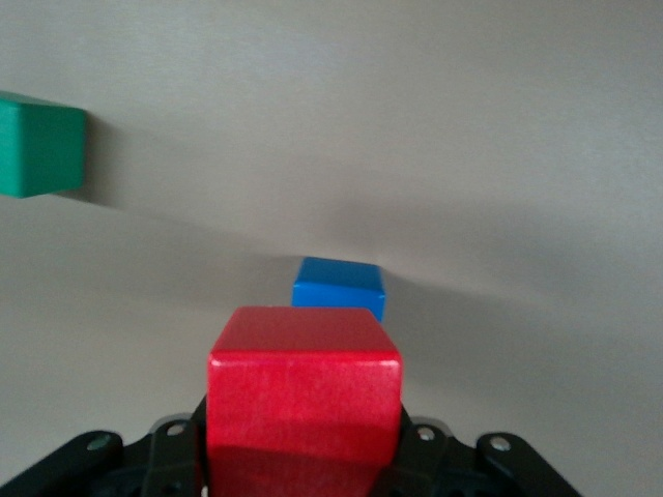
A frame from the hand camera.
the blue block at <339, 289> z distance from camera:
214 mm
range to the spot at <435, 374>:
275 mm
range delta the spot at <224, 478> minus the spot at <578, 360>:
-160 mm
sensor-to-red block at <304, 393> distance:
105 mm
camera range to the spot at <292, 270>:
260 mm
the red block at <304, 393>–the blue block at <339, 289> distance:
110 mm
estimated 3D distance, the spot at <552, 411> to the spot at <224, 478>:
255 mm
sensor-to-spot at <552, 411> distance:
278 mm
